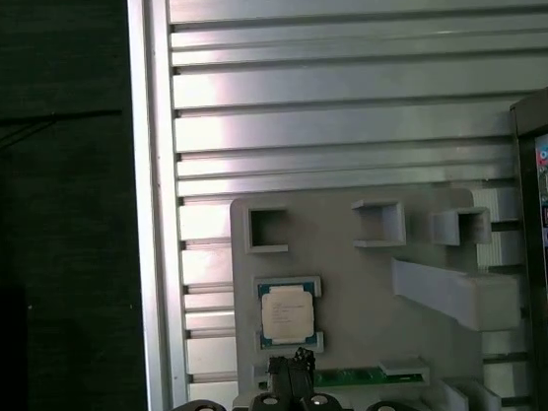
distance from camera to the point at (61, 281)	1163 mm
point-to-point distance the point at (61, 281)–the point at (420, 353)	1136 mm
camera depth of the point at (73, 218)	1178 mm
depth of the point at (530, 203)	342 mm
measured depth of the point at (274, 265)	343 mm
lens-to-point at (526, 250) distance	340 mm
